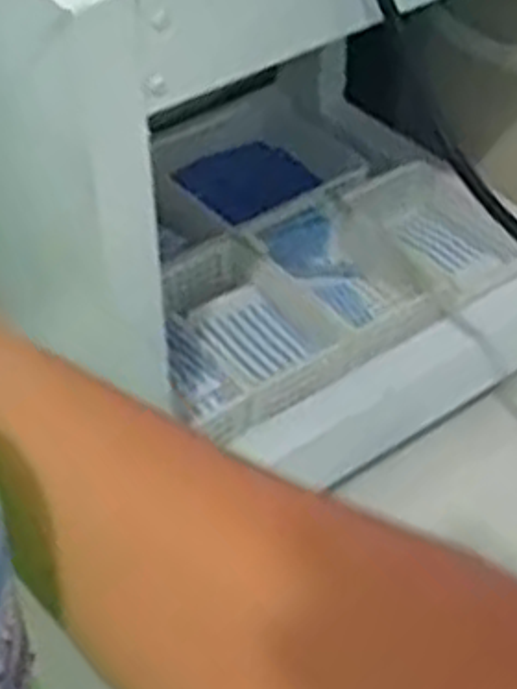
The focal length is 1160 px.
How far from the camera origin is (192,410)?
0.64 meters

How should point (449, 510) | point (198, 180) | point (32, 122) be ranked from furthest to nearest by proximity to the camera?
point (198, 180), point (449, 510), point (32, 122)

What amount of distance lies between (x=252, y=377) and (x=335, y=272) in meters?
0.10

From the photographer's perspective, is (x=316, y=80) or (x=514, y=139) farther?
(x=316, y=80)

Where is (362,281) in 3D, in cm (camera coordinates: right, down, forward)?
(6.6, -3.9, 73.6)

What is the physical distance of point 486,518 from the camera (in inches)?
27.35

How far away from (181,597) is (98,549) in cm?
2.7

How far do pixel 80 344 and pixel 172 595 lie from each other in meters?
0.23

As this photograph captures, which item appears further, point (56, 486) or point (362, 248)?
point (362, 248)

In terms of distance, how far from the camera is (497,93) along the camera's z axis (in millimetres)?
748

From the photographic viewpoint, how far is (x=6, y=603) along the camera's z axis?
0.876 ft

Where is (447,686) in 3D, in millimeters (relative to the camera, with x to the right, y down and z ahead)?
(49, 89, 298)

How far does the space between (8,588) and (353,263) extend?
1.646 feet

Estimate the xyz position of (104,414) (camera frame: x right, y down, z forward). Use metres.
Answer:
(-0.042, 0.019, 0.316)

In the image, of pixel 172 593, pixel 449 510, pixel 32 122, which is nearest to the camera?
pixel 172 593

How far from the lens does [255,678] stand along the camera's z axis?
302mm

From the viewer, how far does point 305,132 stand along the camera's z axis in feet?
2.81

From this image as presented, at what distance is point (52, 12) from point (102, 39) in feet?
0.06

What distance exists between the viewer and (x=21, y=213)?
0.52 metres

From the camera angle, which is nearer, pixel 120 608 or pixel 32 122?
pixel 120 608

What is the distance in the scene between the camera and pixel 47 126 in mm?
446

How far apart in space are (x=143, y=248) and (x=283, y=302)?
0.26 metres

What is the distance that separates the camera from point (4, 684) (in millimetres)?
260
